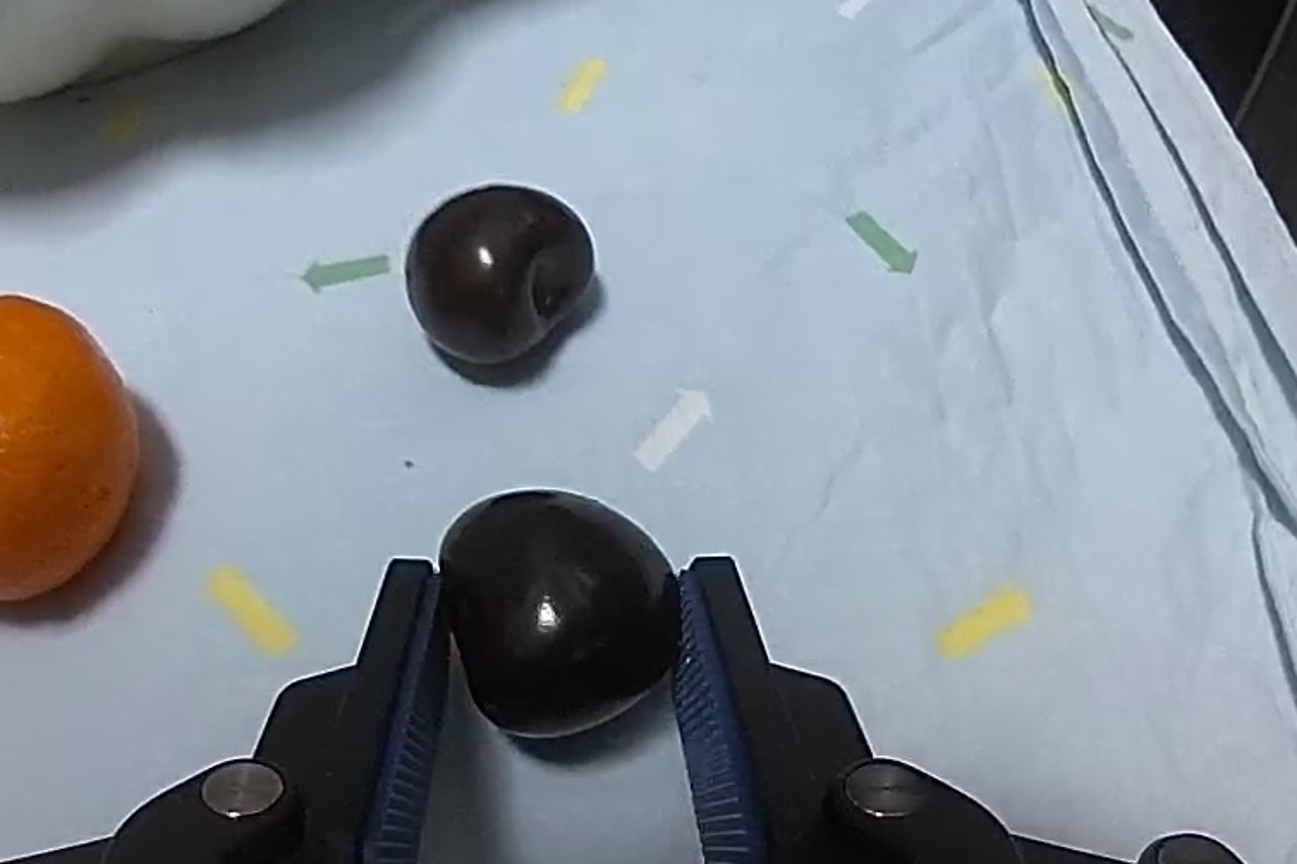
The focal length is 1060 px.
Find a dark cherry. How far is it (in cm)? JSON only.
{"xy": [557, 596], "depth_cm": 10.8}
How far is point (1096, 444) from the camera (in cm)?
14.4
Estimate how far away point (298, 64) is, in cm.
21.5
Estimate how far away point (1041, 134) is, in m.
0.186
